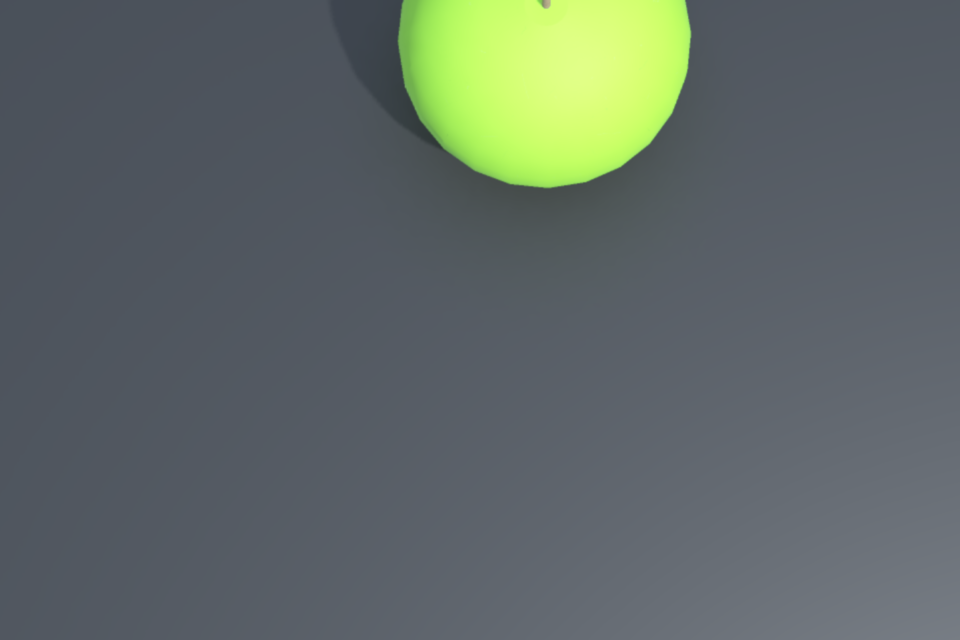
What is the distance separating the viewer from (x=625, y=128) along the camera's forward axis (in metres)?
0.794

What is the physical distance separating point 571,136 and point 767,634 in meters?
0.156

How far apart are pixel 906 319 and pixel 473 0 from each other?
16.3 cm

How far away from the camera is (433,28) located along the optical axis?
791 millimetres

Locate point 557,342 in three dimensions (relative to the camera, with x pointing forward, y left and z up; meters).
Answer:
(0.841, -0.023, -0.007)

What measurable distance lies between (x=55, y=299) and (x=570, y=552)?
6.57 inches

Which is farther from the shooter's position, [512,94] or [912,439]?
[912,439]

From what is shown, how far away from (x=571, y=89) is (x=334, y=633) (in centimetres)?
17.2

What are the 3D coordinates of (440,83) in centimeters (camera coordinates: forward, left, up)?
(79.1, 1.1, 6.5)

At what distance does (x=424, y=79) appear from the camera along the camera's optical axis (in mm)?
797

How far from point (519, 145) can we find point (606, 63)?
3.3 centimetres

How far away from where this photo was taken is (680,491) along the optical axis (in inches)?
32.81

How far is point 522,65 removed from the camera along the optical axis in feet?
2.557

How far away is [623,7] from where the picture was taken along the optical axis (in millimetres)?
784

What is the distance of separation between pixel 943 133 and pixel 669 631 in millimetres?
167

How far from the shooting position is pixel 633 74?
0.787 m

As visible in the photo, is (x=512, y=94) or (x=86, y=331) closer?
(x=512, y=94)

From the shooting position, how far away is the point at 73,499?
0.834 m

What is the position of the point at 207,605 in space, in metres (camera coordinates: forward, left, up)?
(0.829, 0.078, -0.082)

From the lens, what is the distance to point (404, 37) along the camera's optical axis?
80.5 cm
